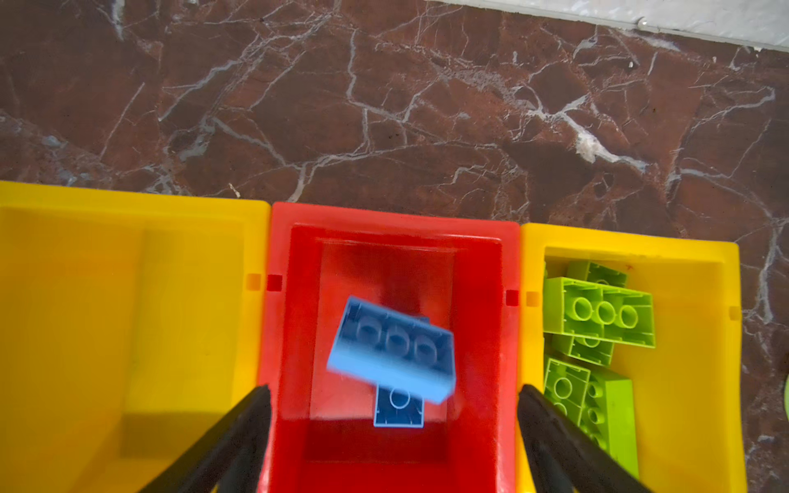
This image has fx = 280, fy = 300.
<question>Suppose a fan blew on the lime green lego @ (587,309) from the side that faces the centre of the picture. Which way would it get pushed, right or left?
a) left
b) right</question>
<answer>b</answer>
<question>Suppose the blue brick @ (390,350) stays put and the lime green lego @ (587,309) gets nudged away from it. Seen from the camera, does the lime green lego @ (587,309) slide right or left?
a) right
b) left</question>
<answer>a</answer>
